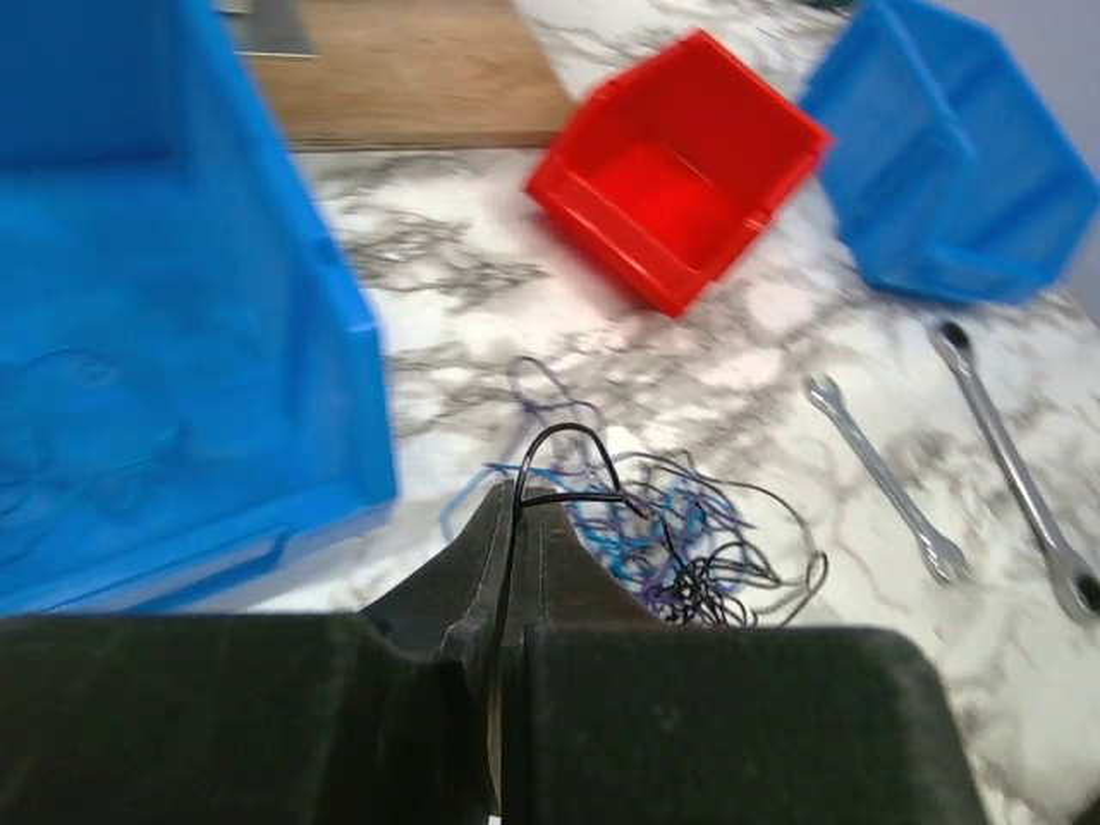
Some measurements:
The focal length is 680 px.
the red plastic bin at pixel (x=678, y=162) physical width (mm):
119
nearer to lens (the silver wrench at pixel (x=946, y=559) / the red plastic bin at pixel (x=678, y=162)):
silver wrench
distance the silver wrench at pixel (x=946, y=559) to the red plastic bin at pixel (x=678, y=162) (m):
0.32
